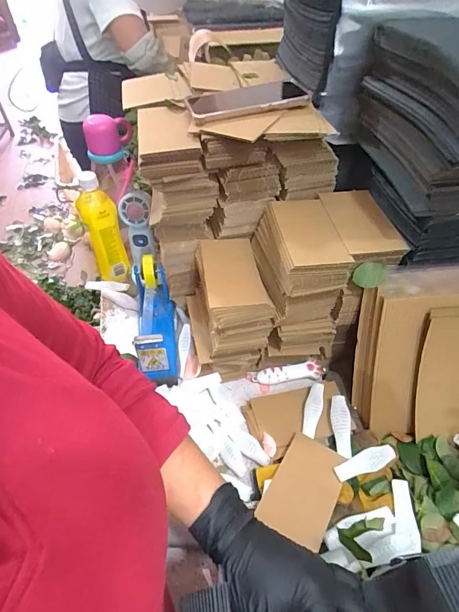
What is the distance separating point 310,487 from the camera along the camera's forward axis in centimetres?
45.7

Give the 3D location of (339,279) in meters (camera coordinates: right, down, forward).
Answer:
(0.141, -0.035, 0.460)

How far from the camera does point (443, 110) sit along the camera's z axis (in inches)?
14.44

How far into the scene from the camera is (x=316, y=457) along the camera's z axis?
1.582ft

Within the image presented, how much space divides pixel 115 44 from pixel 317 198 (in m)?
0.98

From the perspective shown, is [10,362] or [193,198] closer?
[10,362]

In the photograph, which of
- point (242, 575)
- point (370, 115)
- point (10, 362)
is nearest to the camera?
point (10, 362)

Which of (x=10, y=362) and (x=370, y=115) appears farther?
(x=370, y=115)

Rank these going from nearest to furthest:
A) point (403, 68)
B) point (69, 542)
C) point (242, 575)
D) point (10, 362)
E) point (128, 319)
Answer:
1. point (69, 542)
2. point (10, 362)
3. point (242, 575)
4. point (403, 68)
5. point (128, 319)

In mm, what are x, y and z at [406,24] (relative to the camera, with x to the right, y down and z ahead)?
(247, -393, 498)

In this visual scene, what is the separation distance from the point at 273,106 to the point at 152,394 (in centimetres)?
40.9

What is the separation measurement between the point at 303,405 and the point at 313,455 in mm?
73

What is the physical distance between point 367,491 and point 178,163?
0.50 meters

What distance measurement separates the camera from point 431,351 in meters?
0.48

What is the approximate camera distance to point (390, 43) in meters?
0.45

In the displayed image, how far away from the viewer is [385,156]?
493mm

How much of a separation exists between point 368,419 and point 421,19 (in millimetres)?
568

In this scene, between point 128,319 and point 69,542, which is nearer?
point 69,542

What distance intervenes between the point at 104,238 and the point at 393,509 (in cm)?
62.1

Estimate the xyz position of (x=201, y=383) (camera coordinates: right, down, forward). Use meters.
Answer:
(-0.046, 0.125, 0.571)

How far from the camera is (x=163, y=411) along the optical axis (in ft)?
1.14

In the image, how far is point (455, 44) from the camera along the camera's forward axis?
0.55 meters

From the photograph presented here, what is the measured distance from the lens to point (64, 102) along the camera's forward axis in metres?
1.33
